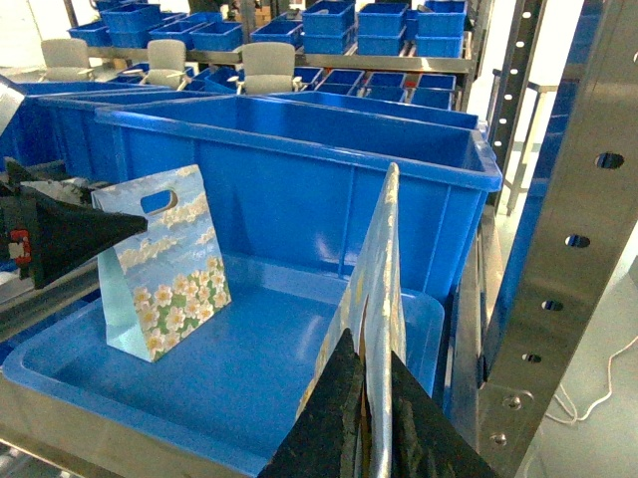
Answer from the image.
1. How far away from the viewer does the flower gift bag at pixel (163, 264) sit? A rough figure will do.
Around 36cm.
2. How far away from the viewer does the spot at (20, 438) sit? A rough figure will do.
Around 32cm.
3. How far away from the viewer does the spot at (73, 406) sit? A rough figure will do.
Around 28cm.
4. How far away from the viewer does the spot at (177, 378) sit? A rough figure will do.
Around 34cm.
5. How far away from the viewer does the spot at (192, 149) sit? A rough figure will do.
Around 46cm.
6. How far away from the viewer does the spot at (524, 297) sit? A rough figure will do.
Around 26cm.
